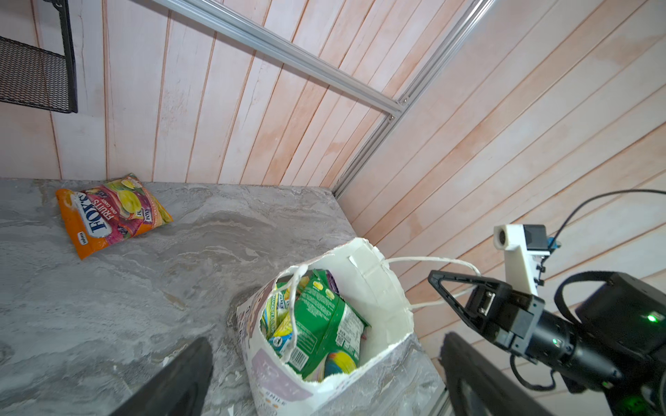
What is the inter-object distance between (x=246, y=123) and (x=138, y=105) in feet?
0.678

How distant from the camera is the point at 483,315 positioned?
28.2 cm

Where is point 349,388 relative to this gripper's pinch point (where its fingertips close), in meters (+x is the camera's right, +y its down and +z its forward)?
(0.052, 0.304, 0.414)

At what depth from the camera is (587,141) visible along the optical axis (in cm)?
50.8

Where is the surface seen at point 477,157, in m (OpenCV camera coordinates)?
(0.421, -0.149, 0.649)

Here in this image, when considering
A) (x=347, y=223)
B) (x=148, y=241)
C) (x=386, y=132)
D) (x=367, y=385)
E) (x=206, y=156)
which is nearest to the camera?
(x=148, y=241)

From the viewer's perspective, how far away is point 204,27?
394 millimetres

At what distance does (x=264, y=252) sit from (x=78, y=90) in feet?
1.412

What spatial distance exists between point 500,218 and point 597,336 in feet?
1.396

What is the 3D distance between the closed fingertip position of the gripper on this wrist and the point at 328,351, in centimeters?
28.9

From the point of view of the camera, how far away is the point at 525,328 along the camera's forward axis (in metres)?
0.250

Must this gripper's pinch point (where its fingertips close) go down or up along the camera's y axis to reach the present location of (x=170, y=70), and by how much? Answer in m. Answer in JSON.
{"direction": "up", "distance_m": 0.291}

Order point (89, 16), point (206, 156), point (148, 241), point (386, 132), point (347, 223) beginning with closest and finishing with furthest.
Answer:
point (89, 16) < point (148, 241) < point (206, 156) < point (386, 132) < point (347, 223)

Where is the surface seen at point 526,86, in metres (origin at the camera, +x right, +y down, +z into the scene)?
(0.490, -0.295, 0.570)

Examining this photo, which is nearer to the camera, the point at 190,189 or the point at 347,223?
the point at 190,189

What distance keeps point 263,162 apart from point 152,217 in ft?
1.006

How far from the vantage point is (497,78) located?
60.7 cm

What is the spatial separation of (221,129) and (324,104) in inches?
10.86

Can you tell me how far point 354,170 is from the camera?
91.0cm

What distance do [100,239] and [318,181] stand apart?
63.3cm

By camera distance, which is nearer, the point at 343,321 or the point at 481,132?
the point at 343,321

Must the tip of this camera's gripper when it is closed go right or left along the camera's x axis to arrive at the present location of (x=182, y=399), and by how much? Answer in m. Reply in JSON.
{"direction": "left", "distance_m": 0.046}

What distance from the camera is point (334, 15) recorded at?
48.1cm

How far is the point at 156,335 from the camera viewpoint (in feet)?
1.273

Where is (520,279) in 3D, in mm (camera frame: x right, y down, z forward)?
(242, 76, 290)

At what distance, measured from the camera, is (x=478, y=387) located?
2.81 inches

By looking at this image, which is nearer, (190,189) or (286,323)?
(286,323)
